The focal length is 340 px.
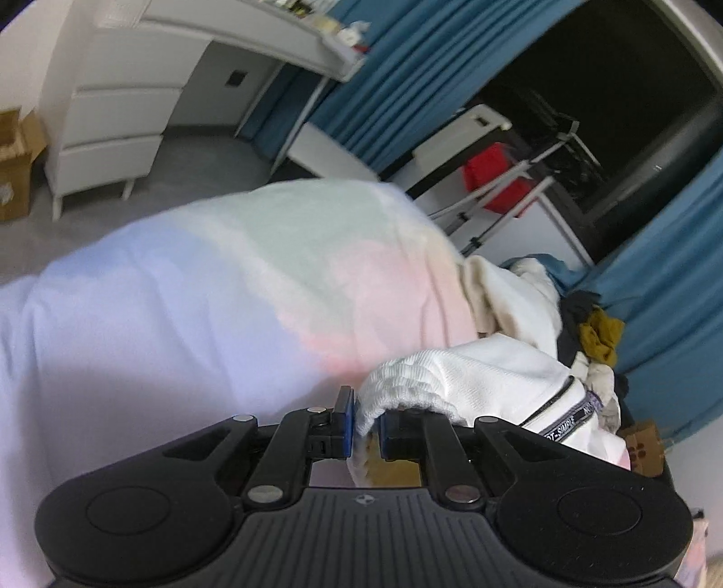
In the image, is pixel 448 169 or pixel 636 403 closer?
pixel 448 169

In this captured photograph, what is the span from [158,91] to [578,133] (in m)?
1.849

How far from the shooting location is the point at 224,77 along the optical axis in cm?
123.2

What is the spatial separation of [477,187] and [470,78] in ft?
1.829

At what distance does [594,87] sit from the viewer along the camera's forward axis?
1.139 m

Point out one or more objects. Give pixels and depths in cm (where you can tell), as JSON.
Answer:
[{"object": "sweatshirt", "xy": [488, 376]}, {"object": "chair", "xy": [335, 154], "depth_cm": 119.0}, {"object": "white dresser", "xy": [118, 104], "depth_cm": 58.2}, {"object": "red cloth", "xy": [487, 164], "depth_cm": 125.1}]

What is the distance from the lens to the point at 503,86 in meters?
1.339

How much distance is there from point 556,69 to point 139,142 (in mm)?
1892

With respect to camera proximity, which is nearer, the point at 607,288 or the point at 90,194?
the point at 90,194

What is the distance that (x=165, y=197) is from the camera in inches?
42.27

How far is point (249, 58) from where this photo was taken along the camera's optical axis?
1.232 metres

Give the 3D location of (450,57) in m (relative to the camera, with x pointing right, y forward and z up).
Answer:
(0.405, 1.217, 1.235)

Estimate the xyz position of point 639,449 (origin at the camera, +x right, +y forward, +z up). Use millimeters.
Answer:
(1511, 1290, -727)

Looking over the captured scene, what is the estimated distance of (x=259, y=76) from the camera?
1.404m

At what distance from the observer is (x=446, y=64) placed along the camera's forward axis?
1253 millimetres

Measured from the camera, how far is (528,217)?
4.768ft

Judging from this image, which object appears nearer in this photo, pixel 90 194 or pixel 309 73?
pixel 90 194

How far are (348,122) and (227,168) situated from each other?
0.666 meters
